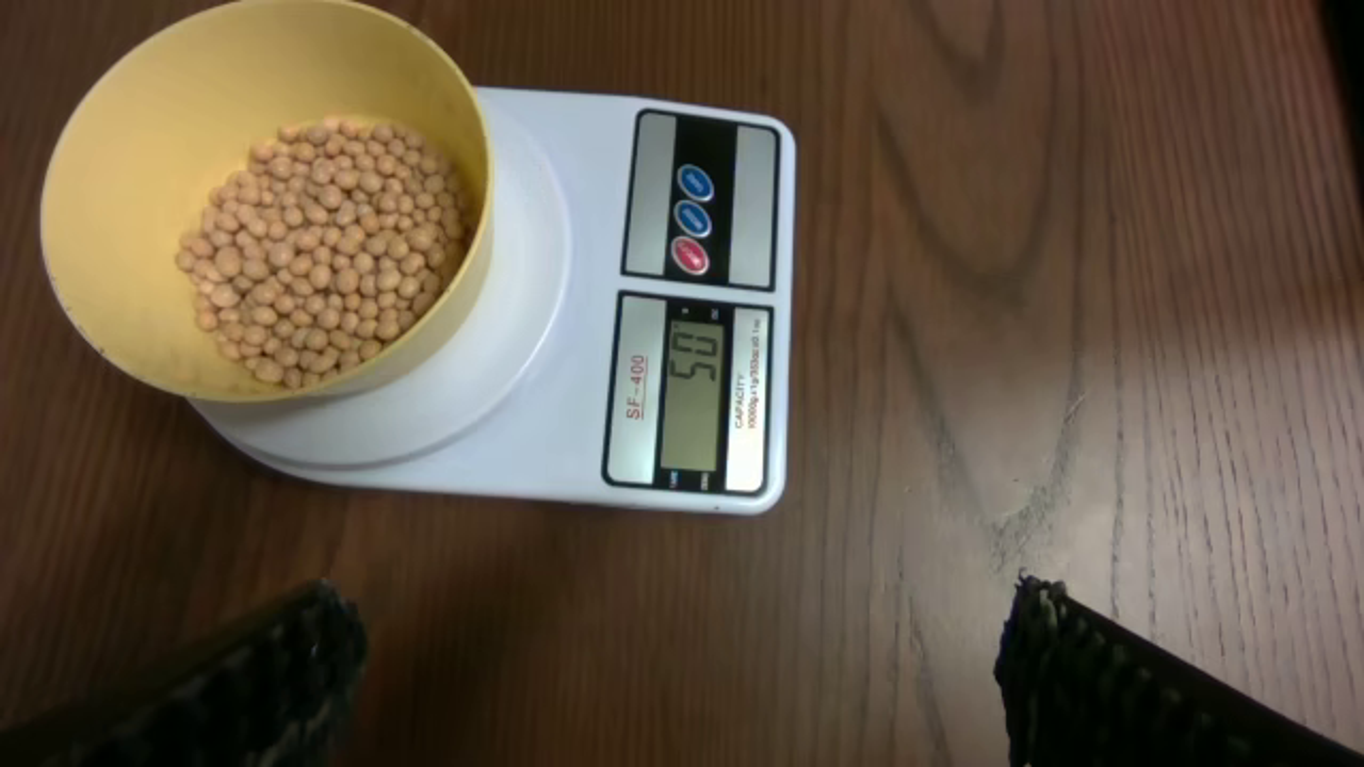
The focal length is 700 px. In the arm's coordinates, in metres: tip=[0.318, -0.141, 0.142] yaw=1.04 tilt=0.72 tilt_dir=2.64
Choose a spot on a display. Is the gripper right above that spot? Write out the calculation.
Display: at (693, 384)
Where the gripper would land: (693, 592)
Gap right in the image ≈ 0.000 m
Gap up in the image ≈ 0.069 m
Image right, in the arm's axes = (cos(yaw), sin(yaw)) = (cos(1.04), sin(1.04)) = (0.506, 0.862)
Image up, in the arm's axes = (-sin(yaw), cos(yaw)) = (-0.862, 0.506)
Move = gap right · image right + gap up · image up = 0.000 · (0.506, 0.862) + 0.069 · (-0.862, 0.506) = (-0.059, 0.035) m
Goal = tip + move = (0.318, -0.141) + (-0.059, 0.035) = (0.259, -0.106) m
Distance to move = √((-0.059)² + 0.035²) = 0.069 m
Lined up (within 0.02 m)? 0.069 ≥ 0.02, so no
